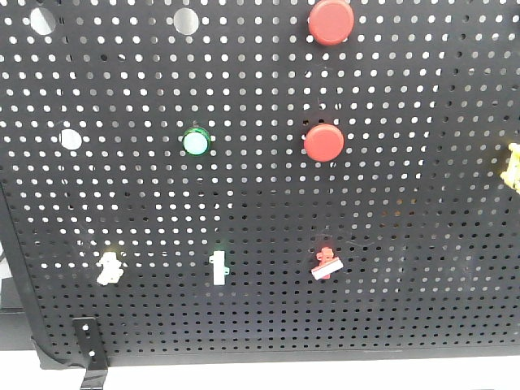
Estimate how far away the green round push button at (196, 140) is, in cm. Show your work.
True size ~ 2.7 cm
Edges: (186, 131), (205, 150)
Size in pixels = sqrt((205 - 186)**2 + (150 - 131)**2) = 27 px
Focal length ~ 400 px
Distance from the camera = focal length * true size / size in pixels = 400 * 2.7 / 27 = 40.0 cm
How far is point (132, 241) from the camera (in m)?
0.46
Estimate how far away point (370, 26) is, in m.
0.37
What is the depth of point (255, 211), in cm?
44.8
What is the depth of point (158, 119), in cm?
39.6
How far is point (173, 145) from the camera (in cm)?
40.8
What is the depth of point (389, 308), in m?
0.52
